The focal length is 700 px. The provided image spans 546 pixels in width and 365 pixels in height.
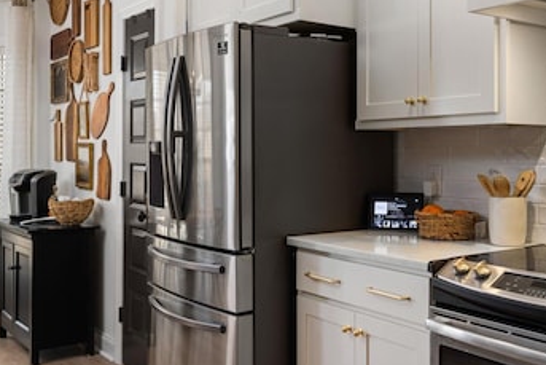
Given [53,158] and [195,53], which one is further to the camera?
[53,158]

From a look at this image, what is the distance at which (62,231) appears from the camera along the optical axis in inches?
176

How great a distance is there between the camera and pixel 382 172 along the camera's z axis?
10.3ft

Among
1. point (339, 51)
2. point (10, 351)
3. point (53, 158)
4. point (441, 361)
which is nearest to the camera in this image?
point (441, 361)

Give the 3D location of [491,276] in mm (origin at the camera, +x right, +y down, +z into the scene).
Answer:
(629, 272, 1970)

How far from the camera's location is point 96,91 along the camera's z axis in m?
4.73

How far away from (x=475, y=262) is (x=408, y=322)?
0.31 meters

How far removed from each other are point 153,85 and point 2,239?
7.66ft

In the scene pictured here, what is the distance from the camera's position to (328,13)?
292 cm

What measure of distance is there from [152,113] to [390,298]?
5.07ft

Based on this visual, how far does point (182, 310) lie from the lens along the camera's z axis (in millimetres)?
3088

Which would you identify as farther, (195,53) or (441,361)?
(195,53)

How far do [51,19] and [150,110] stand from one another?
2.68 m

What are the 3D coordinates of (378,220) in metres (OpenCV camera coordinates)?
(0.46, 0.17, 3.00)

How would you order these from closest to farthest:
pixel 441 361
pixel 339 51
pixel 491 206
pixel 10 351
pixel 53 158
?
1. pixel 441 361
2. pixel 491 206
3. pixel 339 51
4. pixel 10 351
5. pixel 53 158

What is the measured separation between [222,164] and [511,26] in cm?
123

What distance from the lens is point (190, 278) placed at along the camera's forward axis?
3.02 m

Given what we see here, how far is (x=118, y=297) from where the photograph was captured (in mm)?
4368

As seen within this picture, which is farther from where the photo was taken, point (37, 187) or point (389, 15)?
point (37, 187)

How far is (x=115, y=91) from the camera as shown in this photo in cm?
444

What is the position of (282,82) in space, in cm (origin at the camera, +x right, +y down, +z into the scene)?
(4, -41, 283)

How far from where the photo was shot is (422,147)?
3.07 meters

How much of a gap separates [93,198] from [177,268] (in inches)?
74.6
